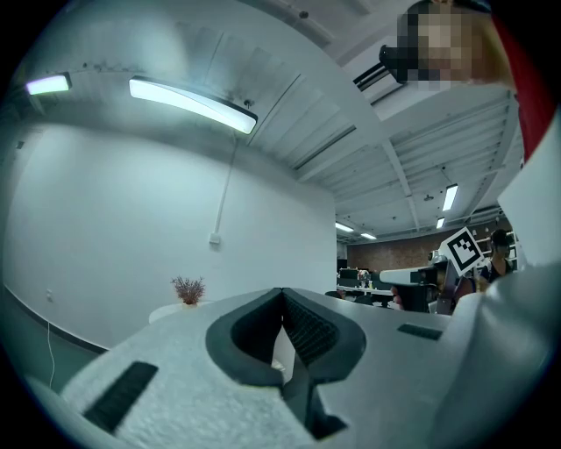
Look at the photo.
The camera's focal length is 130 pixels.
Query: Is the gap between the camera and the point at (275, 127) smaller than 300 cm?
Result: Yes
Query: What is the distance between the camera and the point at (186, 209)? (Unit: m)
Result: 1.101 m
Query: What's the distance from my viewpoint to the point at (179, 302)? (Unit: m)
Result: 0.897 m
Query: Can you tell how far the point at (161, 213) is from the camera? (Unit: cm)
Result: 96.5 cm
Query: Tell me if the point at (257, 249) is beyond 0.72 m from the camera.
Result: Yes
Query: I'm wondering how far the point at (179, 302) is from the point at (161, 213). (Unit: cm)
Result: 80.9 cm
